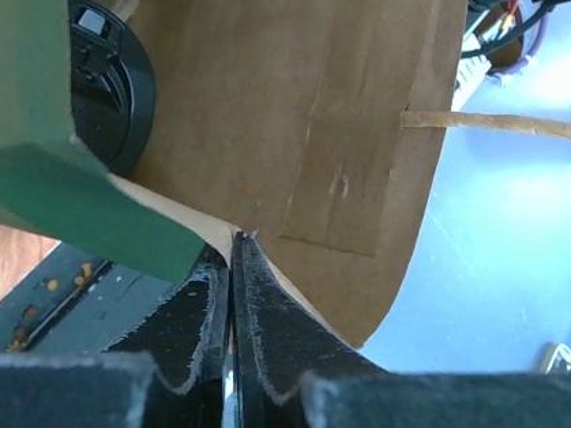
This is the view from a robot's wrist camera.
The camera depth at pixel (394, 83) is 173 mm.
The z-distance from the camera to pixel (120, 329) is 380 mm.
From where the picture was taken, pixel (523, 151) is about 603 mm away.
The estimated depth of pixel (135, 113) from the camera is 246 mm.
The estimated depth of pixel (243, 77) from the camera is 226 mm.
